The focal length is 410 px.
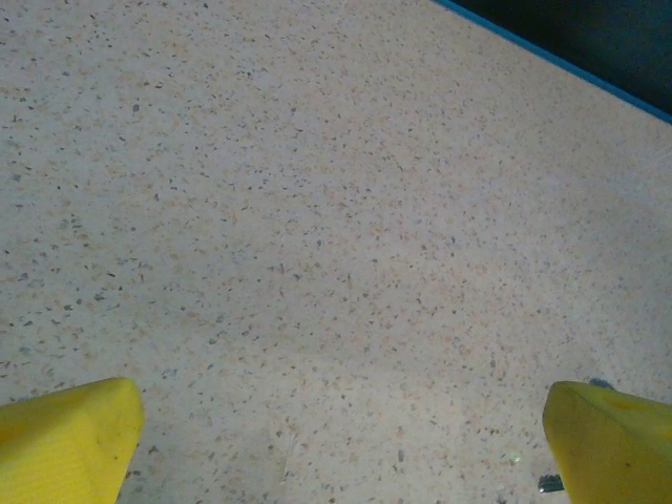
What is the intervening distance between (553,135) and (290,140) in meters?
0.272

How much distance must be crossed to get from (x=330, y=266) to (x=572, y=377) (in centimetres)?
18.3

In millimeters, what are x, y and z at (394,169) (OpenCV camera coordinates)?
(41, -57, 285)

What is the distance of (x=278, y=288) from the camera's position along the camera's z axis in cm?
21.6

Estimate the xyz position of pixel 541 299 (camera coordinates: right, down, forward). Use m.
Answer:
(0.146, 0.034, 0.290)

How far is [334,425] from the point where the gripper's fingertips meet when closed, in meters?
0.117

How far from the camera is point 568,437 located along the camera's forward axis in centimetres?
8.4

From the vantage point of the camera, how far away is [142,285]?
191 mm

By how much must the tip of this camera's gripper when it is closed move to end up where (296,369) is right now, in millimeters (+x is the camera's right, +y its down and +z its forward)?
(-21, 24, 109)

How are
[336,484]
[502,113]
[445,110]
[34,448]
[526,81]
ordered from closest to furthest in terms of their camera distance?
[34,448] → [336,484] → [445,110] → [502,113] → [526,81]

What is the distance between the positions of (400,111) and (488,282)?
144mm

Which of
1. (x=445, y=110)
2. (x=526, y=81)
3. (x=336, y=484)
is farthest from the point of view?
(x=526, y=81)

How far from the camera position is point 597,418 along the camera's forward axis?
2.97 inches

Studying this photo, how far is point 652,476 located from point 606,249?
33.8 centimetres

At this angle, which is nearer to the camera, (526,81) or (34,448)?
(34,448)

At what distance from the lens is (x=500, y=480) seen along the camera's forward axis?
22.1 cm

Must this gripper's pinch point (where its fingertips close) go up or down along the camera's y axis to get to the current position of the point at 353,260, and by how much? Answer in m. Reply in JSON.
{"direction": "up", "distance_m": 0.029}

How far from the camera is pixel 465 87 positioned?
36.1 centimetres

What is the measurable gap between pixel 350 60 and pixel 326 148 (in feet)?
0.310

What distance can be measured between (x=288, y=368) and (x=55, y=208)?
0.133m

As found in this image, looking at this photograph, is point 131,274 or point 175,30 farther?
point 175,30

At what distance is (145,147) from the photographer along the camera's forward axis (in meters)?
0.219

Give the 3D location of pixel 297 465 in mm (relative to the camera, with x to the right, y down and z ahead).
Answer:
(-17, 98, 185)

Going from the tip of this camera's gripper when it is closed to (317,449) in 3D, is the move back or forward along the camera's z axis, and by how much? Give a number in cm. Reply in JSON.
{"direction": "forward", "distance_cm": 9.8}

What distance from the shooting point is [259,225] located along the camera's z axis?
0.227 meters

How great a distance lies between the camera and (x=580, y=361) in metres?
0.280

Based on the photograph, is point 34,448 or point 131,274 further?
point 131,274
